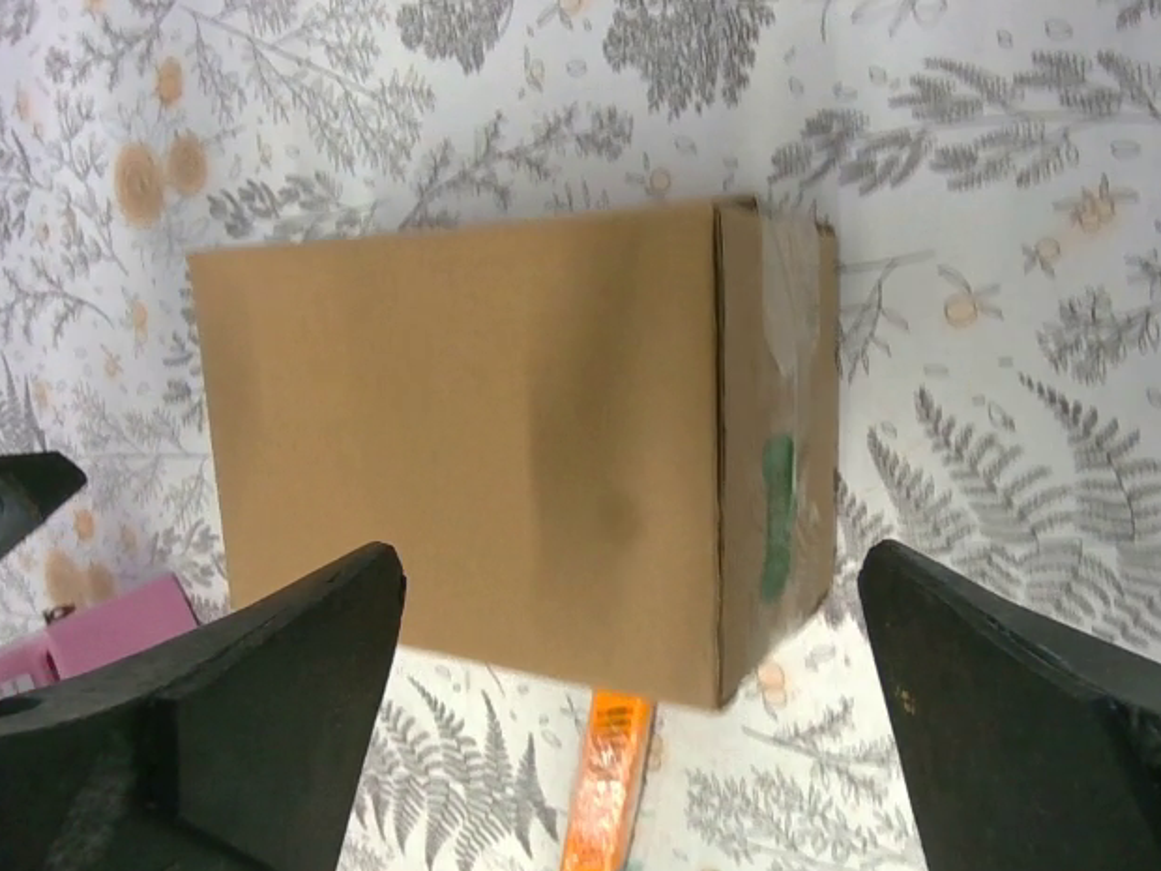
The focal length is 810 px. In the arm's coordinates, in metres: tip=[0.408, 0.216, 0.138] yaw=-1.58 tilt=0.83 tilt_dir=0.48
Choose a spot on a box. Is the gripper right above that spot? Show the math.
Box: pixel (525, 398)
Where the gripper would land: (707, 517)
Gap right in the picture ≈ -0.048 m
Gap up in the picture ≈ 0.026 m
Picture right, in the arm's axes = (cos(yaw), sin(yaw)) = (cos(-1.58), sin(-1.58)) = (-0.009, -1.000)
Picture up, in the arm's axes = (-sin(yaw), cos(yaw)) = (1.000, -0.009)
Move = gap right × picture right + gap up × picture up = -0.048 × (-0.009, -1.000) + 0.026 × (1.000, -0.009) = (0.026, 0.048) m
Goal = tip + move = (0.408, 0.216) + (0.026, 0.048) = (0.434, 0.264) m
Distance to move = √(0.026² + 0.048²) = 0.055 m
Lined up (within 0.02 m)? 0.055 ≥ 0.02, so no
